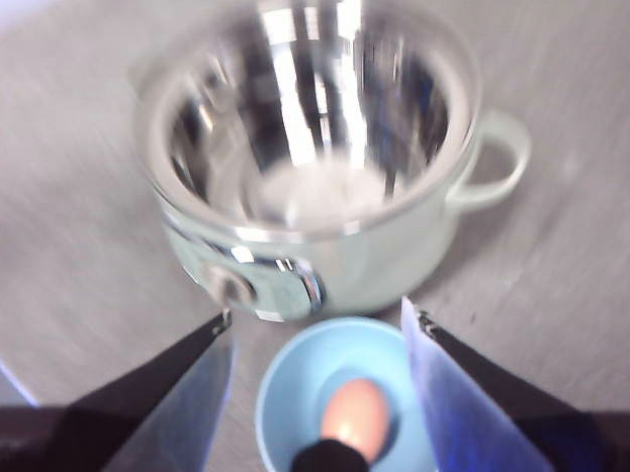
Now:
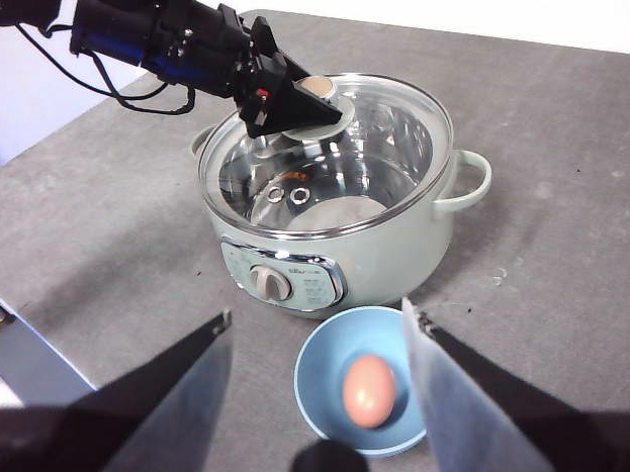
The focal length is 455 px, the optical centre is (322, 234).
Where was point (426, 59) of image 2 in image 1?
out of view
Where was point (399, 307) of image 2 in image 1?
[388, 309]
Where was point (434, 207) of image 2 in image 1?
[446, 204]
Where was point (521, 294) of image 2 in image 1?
[535, 303]
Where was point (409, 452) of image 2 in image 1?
out of view
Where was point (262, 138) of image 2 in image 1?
[228, 84]
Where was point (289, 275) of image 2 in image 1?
[253, 279]
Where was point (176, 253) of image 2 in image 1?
[122, 215]
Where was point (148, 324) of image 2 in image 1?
[83, 307]
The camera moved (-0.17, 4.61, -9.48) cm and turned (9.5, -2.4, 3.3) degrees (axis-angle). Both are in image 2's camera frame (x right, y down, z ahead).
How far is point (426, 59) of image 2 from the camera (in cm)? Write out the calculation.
In image 1: out of view, so can't triangulate
Depth ≈ 76.9 cm
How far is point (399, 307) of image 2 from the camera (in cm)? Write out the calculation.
In image 1: (388, 309)
Lens distortion: small
Without the rotation = (388, 309) rotated by (-9.5, 2.4, -3.3) degrees = (418, 385)
Shift in y = 385 - 307 = 78 px
Pixels from centre = 385 - 234 = 151 px
Depth = (focal length * move down - pixels from centre * move ahead) / shift = (455 * 4.61 - 151 * (-9.48)) / 78 = (2097.55 - (-1431.48)) / 78 = 3529.03 / 78 = 45.2 cm
